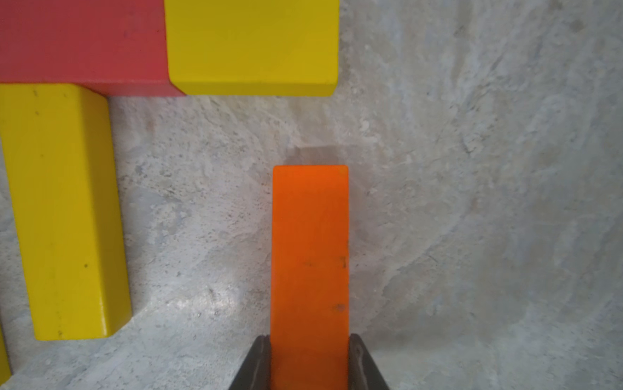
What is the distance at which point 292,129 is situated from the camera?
4.16 inches

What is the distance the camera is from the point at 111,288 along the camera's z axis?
95mm

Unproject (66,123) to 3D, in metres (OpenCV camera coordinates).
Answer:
(-0.090, -0.024, 0.087)

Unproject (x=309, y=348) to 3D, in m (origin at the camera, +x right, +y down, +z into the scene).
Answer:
(-0.001, 0.051, 0.082)

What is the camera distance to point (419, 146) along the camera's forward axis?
0.111 meters

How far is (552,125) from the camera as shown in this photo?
0.114 metres

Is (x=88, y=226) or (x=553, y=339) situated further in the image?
(x=553, y=339)

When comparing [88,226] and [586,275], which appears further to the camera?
[586,275]

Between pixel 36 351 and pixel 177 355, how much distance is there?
0.065m

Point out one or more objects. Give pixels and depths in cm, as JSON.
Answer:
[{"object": "orange block", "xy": [309, 241], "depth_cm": 8.6}, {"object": "short yellow block", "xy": [251, 39], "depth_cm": 9.0}]

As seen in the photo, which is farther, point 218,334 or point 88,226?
point 218,334

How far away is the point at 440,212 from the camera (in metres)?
0.114

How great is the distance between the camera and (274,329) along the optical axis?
3.26 inches

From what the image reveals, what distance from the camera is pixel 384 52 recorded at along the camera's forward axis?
0.350ft

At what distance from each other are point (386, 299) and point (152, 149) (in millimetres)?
124

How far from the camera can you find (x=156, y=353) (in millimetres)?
108

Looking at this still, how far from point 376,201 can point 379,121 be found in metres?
0.033

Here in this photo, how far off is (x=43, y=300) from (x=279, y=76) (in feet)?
0.405
